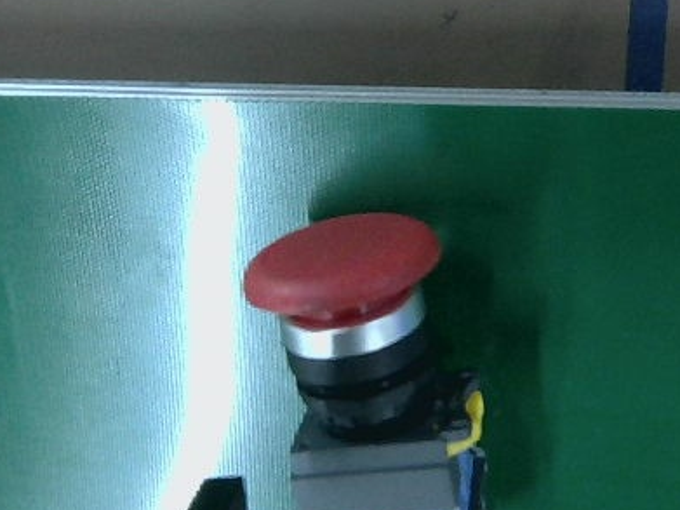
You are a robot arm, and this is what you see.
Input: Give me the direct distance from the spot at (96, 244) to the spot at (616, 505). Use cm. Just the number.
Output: 13
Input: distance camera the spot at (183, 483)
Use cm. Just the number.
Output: 21
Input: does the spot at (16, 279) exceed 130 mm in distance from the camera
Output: Yes.
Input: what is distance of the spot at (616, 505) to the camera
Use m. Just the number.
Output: 0.18
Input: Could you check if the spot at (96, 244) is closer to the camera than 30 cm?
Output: Yes.
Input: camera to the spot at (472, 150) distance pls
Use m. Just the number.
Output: 0.17
